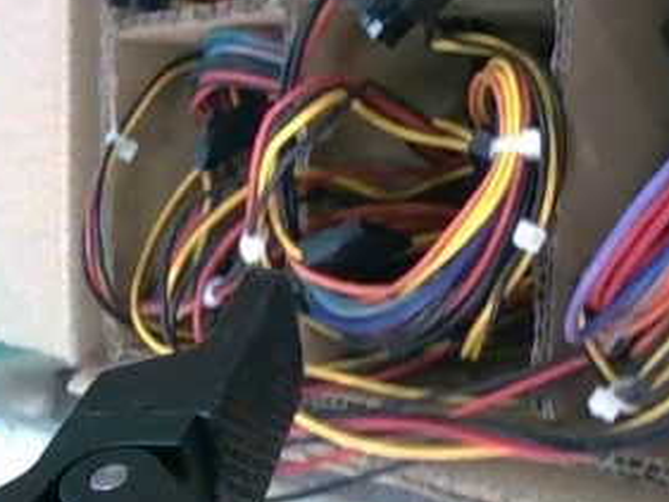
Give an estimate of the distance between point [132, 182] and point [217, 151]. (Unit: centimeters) It comes to 3.1 centimeters.
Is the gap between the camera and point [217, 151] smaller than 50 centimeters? Yes.
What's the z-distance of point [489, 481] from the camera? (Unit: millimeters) Its depth is about 201 millimeters.
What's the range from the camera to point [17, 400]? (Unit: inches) Its depth is about 14.6 inches.
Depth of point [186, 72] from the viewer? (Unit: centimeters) Around 31.9 centimeters.
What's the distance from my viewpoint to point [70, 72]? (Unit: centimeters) About 31.3 centimeters from the camera.
